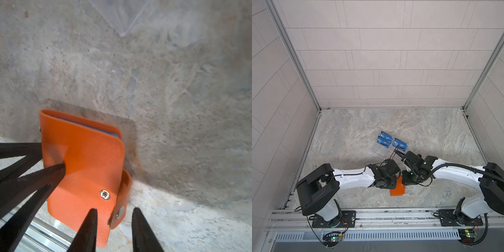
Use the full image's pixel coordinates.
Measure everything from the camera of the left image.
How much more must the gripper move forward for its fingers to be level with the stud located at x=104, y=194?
18 mm.
